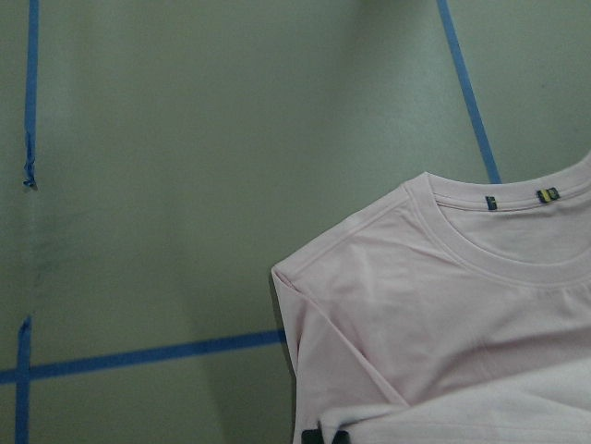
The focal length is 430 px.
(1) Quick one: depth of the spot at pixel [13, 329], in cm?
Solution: 33.0 cm
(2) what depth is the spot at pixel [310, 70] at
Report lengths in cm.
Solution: 39.9 cm
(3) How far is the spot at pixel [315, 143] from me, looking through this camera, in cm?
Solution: 37.8 cm
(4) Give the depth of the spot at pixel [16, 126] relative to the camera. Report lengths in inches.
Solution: 14.9 in
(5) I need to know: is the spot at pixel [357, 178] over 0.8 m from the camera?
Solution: no
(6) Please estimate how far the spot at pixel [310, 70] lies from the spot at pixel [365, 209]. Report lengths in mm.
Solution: 142 mm
